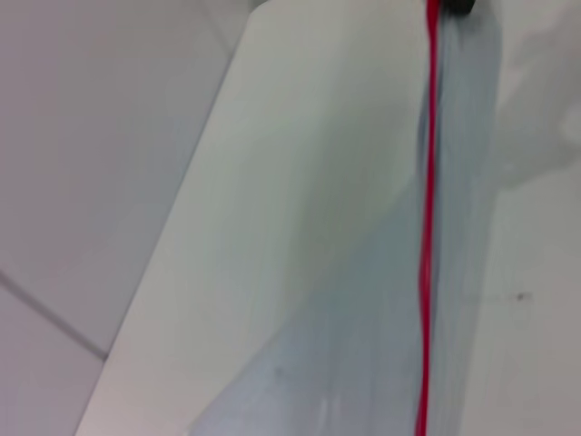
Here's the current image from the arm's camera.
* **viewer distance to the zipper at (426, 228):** 399 millimeters
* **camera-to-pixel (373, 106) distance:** 496 millimeters
